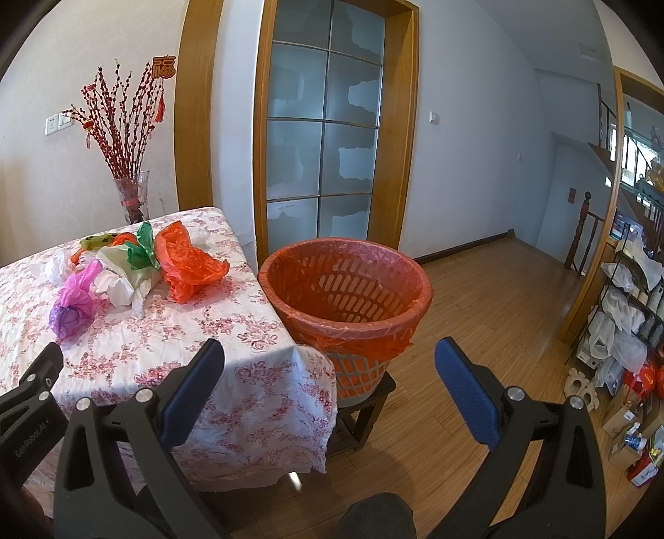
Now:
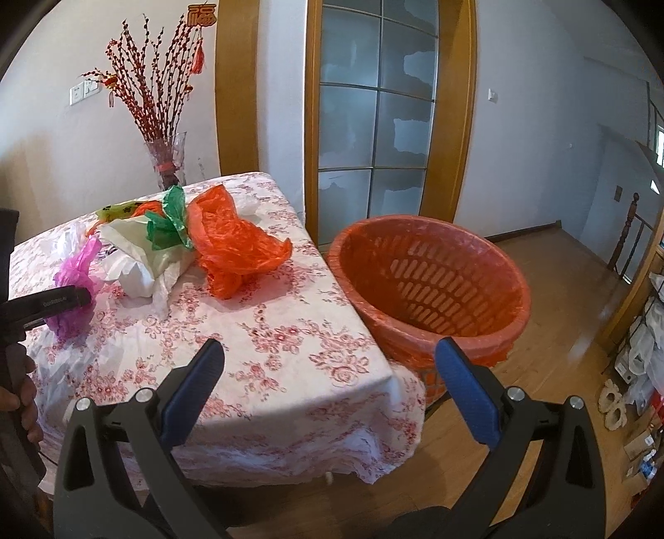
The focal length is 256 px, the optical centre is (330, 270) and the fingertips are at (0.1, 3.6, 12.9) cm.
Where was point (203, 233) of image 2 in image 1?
[168, 257]
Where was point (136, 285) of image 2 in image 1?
[120, 295]
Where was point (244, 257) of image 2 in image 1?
[195, 272]
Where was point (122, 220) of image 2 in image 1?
[109, 247]
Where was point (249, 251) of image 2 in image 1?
[199, 268]
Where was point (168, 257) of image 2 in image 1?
[141, 275]
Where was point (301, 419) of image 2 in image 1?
[233, 379]
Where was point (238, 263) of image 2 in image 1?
[192, 277]
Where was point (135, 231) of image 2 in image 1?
[118, 256]
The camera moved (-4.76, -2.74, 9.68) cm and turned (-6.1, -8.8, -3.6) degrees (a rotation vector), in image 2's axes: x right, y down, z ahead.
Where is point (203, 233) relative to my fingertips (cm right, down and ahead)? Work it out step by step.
Same point in image 1: (168, 257)
Lens distortion: too large to triangulate
Estimated depth ≈ 21.1 cm
Right of the camera ≈ -11.5 cm
Down from the camera ≈ -3.4 cm
Offset = (right, down, depth) - fingertips = (-11.5, -3.4, 21.1) - (0.1, 3.6, 12.9) = (-11.6, -7.0, 8.2) cm
Between the fingers? no
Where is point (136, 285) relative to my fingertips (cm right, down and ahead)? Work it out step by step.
Same point in image 1: (120, 295)
Lens distortion: too large to triangulate
Estimated depth ≈ 20.4 cm
Right of the camera ≈ -19.6 cm
Down from the camera ≈ 1.4 cm
Offset = (right, down, depth) - fingertips = (-19.6, 1.4, 20.4) - (0.1, 3.6, 12.9) = (-19.7, -2.2, 7.5) cm
Between the fingers? no
